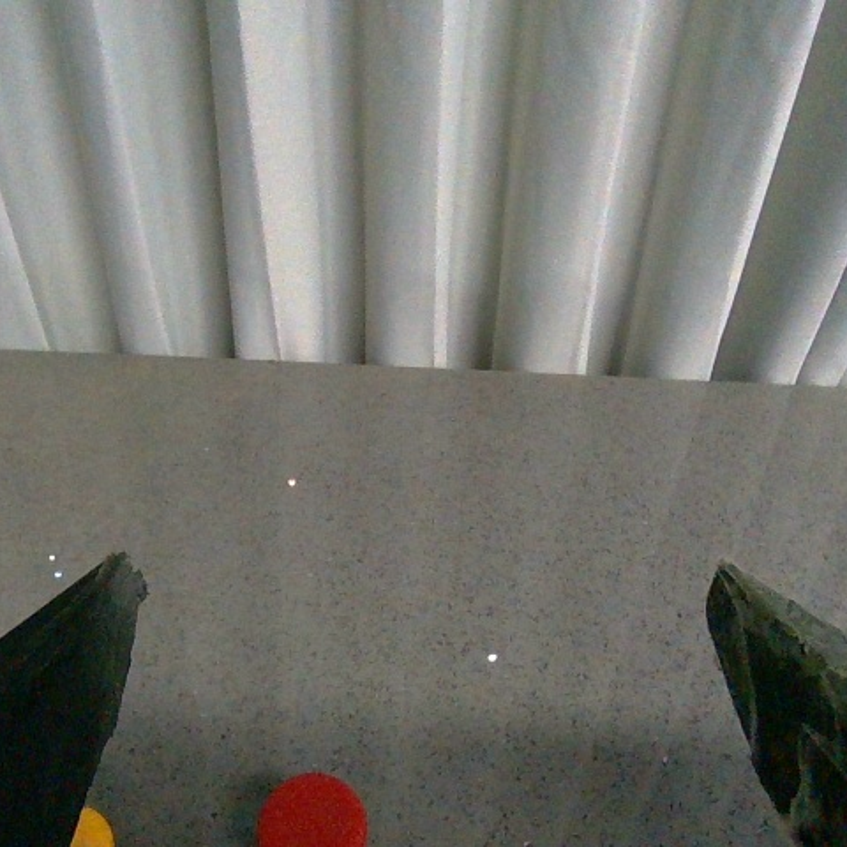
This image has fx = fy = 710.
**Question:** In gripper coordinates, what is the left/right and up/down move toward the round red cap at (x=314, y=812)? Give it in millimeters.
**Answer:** 22 to the left; 163 down

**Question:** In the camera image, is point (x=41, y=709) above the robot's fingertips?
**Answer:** no

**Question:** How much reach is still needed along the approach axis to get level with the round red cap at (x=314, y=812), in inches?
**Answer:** 2.6

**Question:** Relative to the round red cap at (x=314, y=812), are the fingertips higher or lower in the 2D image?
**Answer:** higher

